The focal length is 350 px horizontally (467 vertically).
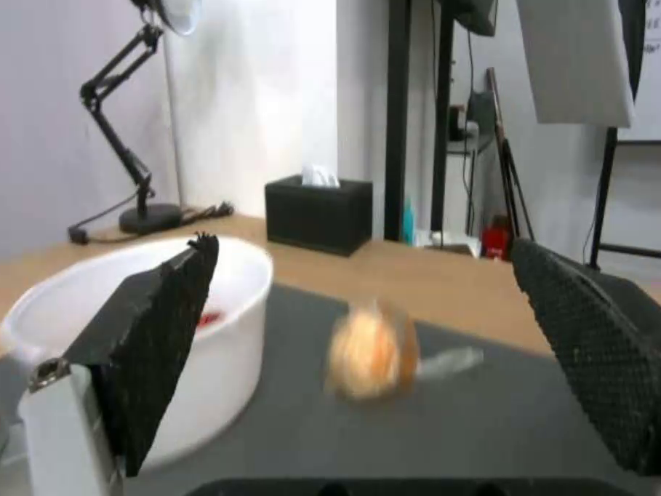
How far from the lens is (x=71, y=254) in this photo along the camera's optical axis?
2.497 ft

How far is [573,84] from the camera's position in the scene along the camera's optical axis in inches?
58.53

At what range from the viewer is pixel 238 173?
0.98 meters

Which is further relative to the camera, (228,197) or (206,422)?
(228,197)

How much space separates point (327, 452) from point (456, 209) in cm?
168.6

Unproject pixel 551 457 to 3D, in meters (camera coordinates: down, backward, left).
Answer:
(0.139, -0.309, -0.195)

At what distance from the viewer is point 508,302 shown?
0.54 metres

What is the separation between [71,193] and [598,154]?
300.0 centimetres

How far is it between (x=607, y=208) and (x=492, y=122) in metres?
0.90

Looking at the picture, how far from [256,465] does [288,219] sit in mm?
482

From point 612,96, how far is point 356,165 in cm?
112.1

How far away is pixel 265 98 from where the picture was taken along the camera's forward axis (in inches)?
34.99

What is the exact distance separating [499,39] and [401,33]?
227.6cm

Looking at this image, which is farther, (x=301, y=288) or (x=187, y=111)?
(x=187, y=111)

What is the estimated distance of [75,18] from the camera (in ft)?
3.15

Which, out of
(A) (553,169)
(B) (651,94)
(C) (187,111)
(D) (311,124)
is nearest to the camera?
(D) (311,124)

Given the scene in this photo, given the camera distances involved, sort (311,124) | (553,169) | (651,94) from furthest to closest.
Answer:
(553,169)
(651,94)
(311,124)

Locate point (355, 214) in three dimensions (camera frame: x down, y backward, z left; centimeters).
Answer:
(-5.0, -71.3, -5.1)

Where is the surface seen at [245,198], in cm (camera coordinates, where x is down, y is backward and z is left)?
(-10.2, -98.2, 23.3)

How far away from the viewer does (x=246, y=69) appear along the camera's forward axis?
0.90m

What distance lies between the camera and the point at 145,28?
78.8 cm

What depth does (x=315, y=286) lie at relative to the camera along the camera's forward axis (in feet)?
1.99
